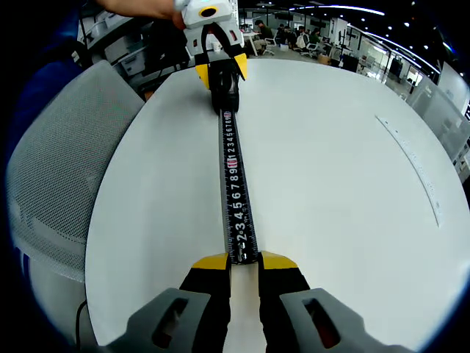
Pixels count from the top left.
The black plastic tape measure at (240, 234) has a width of 2 cm.
